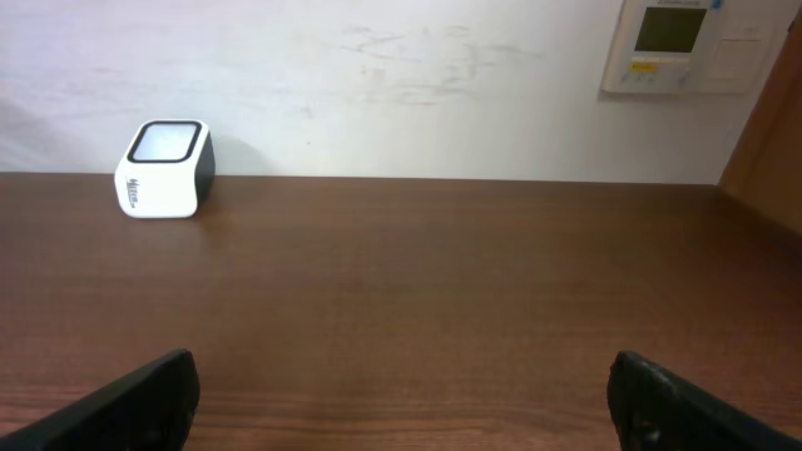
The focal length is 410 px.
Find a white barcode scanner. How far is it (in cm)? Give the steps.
Position in the image: (166, 168)
Edges: (117, 169), (214, 169)
Apparent span = 214 - 117 = 97 px
True span: about 11.6 cm
Distance = focal length * true span / apparent span = 410 * 11.6 / 97 = 49.0 cm
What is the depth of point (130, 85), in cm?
54.9
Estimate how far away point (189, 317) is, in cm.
34.9
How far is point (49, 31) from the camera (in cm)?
51.2
